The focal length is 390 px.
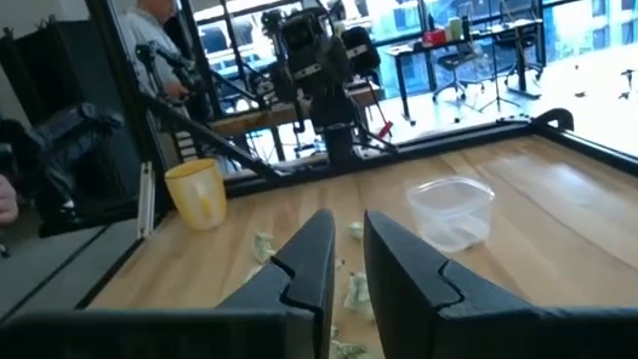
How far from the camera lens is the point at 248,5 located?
408.1 cm

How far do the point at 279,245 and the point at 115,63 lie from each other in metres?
0.443

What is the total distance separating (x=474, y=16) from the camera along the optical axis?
4.005m

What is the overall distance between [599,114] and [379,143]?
3.045 metres

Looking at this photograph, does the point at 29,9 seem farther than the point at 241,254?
Yes

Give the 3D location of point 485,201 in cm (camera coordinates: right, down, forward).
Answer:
(17.8, 2.4, 42.3)

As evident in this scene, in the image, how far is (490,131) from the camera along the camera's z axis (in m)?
0.747

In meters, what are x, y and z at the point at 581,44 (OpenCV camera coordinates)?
(2.657, -1.369, 3.921)

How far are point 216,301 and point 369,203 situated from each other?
0.882 ft

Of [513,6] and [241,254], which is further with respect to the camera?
[513,6]

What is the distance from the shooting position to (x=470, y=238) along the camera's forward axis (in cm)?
43.7

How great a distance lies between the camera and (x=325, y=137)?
0.750 metres

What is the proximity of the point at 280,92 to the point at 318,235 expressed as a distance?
1.611 feet

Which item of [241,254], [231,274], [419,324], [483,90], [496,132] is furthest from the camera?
[483,90]

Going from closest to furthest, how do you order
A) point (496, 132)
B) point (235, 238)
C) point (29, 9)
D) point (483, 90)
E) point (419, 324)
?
point (419, 324)
point (235, 238)
point (496, 132)
point (29, 9)
point (483, 90)

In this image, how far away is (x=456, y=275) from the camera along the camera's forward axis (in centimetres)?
7.1

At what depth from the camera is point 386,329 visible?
0.089 metres

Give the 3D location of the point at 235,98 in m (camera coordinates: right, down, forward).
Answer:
(-0.406, -0.394, 1.918)

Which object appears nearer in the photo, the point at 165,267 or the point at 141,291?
the point at 141,291

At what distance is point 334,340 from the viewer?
1.167 feet

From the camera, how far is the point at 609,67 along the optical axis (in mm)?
3728

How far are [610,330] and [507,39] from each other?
4.411 m

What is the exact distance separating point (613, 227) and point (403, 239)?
44.1 centimetres
